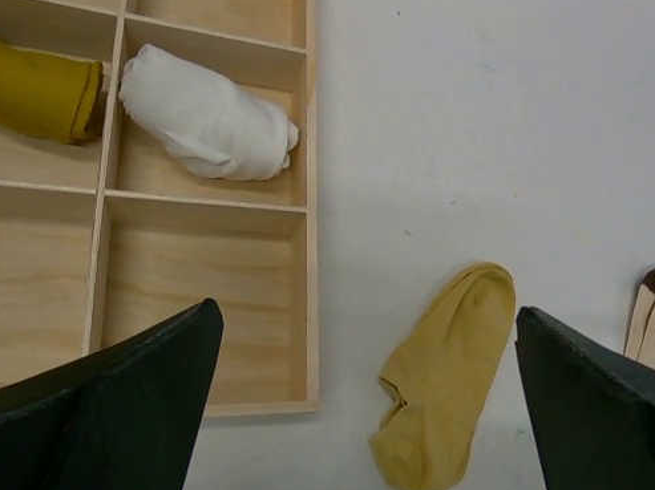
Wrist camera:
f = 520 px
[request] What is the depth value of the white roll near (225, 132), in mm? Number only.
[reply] 299
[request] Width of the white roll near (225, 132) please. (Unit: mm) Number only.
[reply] 56
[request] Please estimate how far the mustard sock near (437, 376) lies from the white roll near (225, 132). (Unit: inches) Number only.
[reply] 8.0
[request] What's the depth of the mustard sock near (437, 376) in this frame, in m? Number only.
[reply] 0.344
